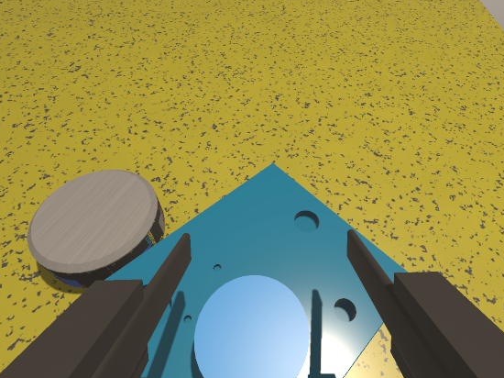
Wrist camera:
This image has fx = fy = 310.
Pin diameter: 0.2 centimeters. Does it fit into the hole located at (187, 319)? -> yes
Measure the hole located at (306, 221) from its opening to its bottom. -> 0.8 centimeters
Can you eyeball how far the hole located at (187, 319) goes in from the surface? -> 0.4 centimeters
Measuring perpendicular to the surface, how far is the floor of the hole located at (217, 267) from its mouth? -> 0.3 centimeters
